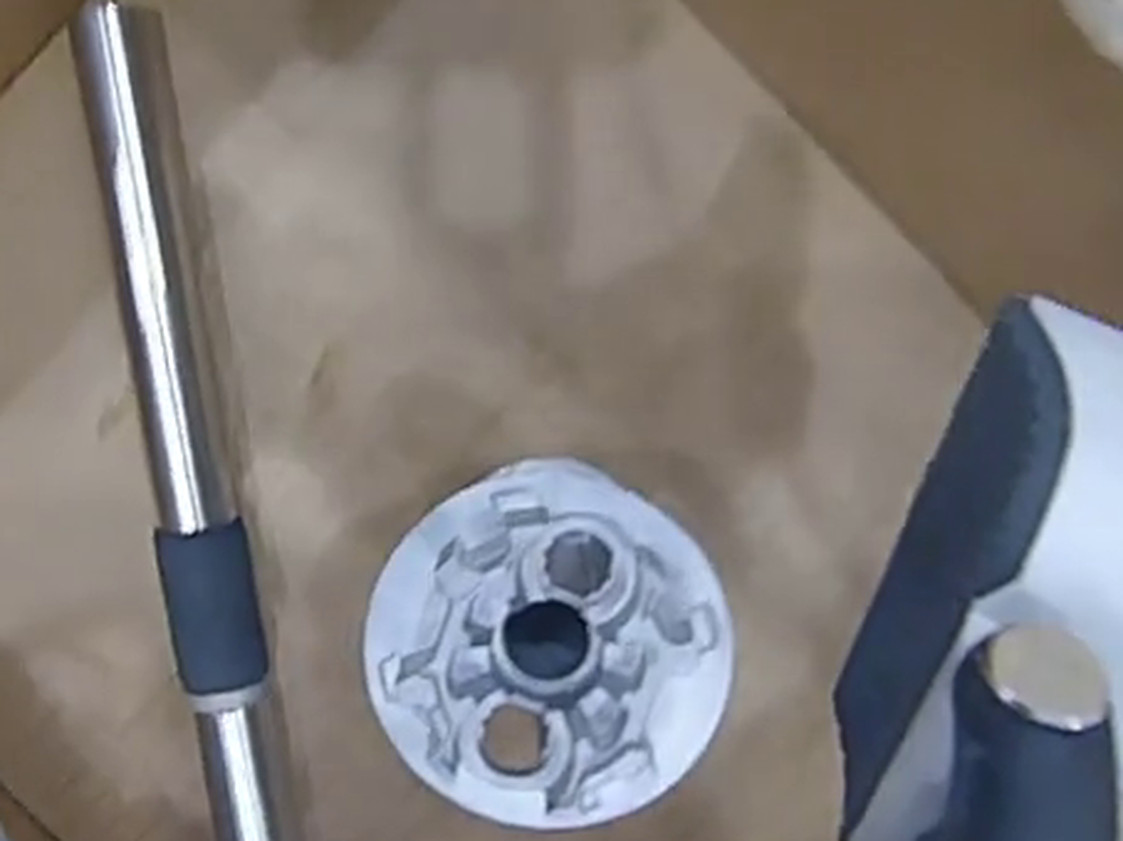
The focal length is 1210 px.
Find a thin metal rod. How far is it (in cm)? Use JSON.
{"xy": [129, 102], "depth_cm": 22.9}
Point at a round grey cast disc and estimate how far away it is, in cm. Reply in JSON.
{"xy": [547, 629], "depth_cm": 22.5}
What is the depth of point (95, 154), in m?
0.23
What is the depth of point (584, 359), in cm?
23.7
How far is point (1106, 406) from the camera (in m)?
0.09
